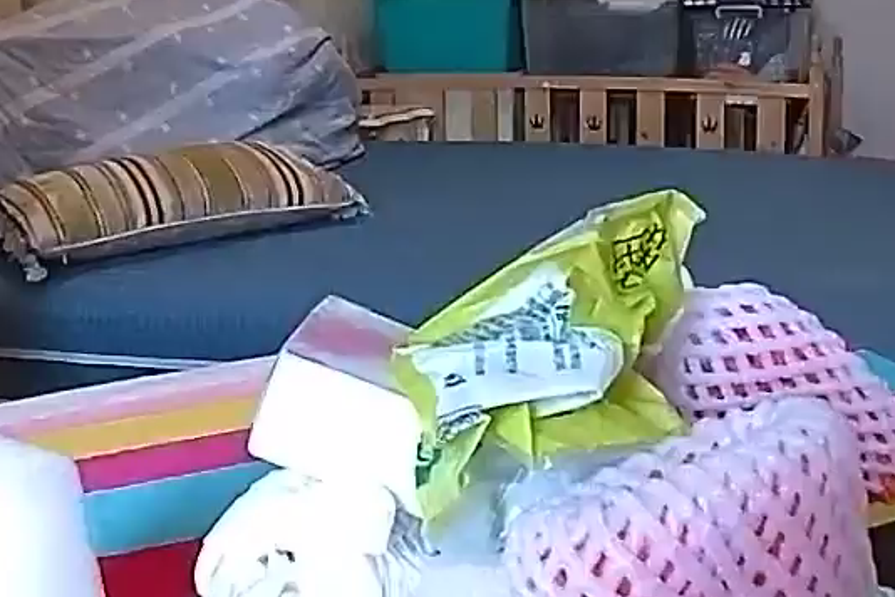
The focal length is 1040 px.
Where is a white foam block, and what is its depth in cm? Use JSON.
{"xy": [339, 421], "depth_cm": 30.1}
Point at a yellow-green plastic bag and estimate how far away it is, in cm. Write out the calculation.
Position in the image: (525, 361)
Edge pixels: (524, 252), (593, 448)
Span in pixels = sqrt((593 - 524)^2 + (448 - 252)^2) = 208 px
Physical span ≈ 5.5 cm
Distance = focal length * physical span / span in pixels = 1040 * 5.5 / 208 = 27.5 cm
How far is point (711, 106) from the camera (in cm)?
331.9
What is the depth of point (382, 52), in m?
3.72
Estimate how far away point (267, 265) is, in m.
1.39
